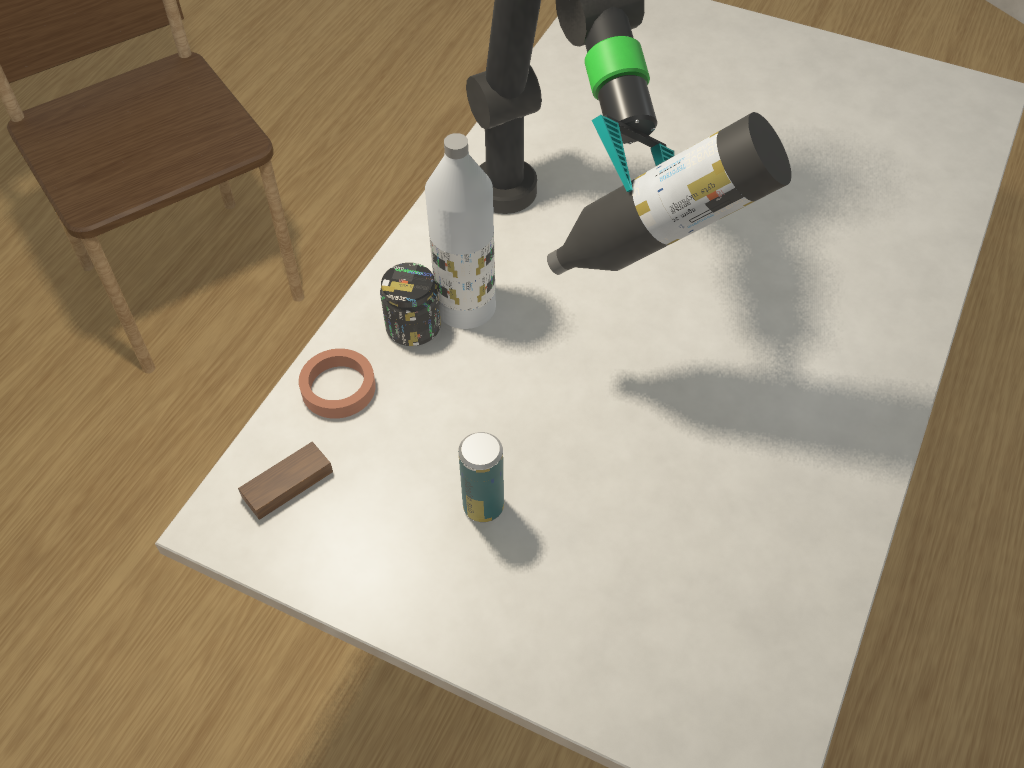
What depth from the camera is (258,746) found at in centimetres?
191.3

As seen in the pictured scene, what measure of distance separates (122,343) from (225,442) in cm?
39.5

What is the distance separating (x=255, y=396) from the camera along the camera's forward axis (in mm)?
2376

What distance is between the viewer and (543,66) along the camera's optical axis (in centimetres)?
190.2

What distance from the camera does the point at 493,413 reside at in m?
1.452

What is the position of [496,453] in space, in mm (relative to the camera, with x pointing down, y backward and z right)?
(82, -1254, -18)

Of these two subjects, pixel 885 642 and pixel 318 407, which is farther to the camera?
pixel 885 642

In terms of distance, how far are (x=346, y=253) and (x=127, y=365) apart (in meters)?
0.583

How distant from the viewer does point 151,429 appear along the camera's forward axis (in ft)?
7.625

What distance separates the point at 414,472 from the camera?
4.582ft

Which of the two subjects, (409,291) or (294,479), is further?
(409,291)

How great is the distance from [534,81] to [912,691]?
1302mm

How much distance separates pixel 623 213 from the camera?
1.231 metres

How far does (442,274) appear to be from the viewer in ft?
4.796

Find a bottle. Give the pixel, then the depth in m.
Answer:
(462, 236), 1.390 m

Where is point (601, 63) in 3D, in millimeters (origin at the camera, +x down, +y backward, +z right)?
(-386, -1284, 108)

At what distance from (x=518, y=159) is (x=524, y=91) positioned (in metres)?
0.128
